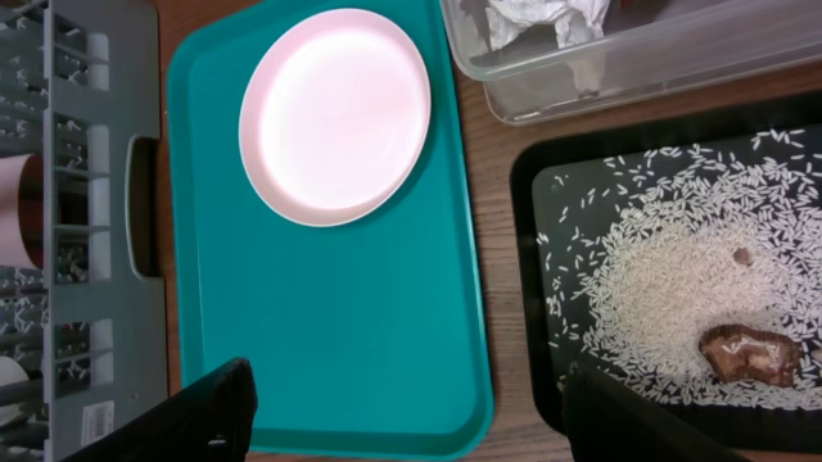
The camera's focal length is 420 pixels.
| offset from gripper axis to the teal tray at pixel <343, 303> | Left: 56mm / down: 136mm |
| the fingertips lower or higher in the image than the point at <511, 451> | Higher |
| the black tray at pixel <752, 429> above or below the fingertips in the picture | Below |
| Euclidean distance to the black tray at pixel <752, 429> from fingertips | 272mm |
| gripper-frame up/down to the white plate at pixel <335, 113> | Up: 12mm |
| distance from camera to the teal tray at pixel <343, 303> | 358mm |
